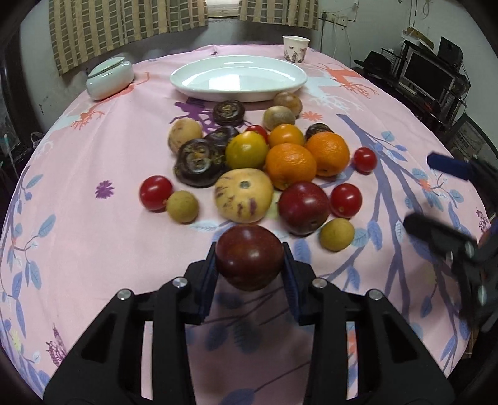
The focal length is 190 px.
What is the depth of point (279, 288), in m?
0.123
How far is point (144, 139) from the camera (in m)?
0.217
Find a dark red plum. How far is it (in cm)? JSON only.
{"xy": [249, 257], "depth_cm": 9.0}
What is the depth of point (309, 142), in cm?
17.2
